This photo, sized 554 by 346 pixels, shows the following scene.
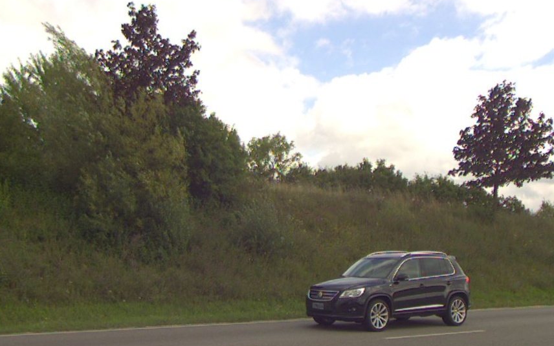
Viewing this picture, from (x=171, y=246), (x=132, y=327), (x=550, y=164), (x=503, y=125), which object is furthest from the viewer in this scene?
(x=503, y=125)

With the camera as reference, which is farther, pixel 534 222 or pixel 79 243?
pixel 534 222

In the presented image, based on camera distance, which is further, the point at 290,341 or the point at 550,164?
the point at 550,164

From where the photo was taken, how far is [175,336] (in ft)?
36.4

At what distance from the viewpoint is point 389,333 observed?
12.3 metres

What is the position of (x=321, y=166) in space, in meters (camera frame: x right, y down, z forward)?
(2.49, -0.31, 36.92)

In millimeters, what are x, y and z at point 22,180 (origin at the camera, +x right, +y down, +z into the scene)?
(-7973, 176, 19428)

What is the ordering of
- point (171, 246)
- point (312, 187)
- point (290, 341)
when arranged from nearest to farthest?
point (290, 341)
point (171, 246)
point (312, 187)

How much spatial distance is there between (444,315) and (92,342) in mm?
9586

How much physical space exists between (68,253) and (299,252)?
8717 mm

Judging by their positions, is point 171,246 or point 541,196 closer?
point 171,246

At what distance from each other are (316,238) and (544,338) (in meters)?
13.1

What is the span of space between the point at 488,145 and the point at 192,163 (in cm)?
1677

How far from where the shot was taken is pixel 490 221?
3391 centimetres

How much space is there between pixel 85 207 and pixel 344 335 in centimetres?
1010

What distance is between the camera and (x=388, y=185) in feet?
120

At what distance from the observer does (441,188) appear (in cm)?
3922

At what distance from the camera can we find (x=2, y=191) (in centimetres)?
1847

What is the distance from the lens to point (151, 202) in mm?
19267

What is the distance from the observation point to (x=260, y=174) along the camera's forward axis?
32824 mm

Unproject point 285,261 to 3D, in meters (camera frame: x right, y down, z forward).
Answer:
(0.24, 2.82, 20.98)

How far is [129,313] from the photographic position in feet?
46.8

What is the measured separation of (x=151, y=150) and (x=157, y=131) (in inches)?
26.4
